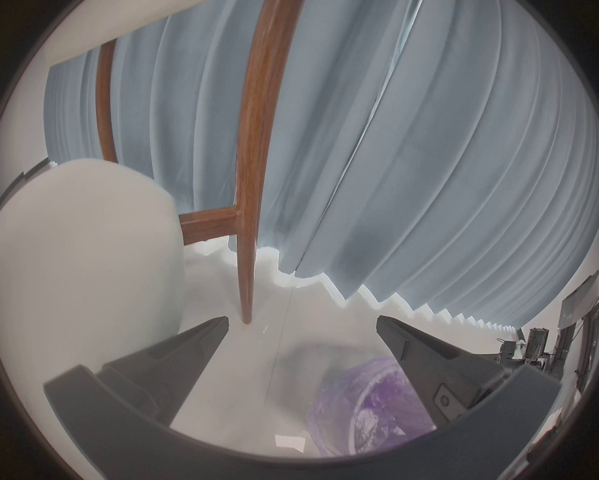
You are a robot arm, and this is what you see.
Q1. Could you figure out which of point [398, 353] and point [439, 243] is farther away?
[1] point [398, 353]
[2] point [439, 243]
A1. 2

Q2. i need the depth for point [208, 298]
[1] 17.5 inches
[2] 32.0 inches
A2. 1

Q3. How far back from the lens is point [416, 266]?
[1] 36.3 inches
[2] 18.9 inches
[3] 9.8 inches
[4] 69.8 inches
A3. 2

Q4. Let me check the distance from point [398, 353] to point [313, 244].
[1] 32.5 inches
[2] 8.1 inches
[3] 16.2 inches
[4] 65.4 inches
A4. 3

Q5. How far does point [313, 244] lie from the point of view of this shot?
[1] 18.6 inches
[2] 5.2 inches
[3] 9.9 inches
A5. 1

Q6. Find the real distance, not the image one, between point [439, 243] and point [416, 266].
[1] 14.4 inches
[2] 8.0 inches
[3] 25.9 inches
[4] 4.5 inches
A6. 4

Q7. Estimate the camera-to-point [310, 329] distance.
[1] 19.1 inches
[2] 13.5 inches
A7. 1

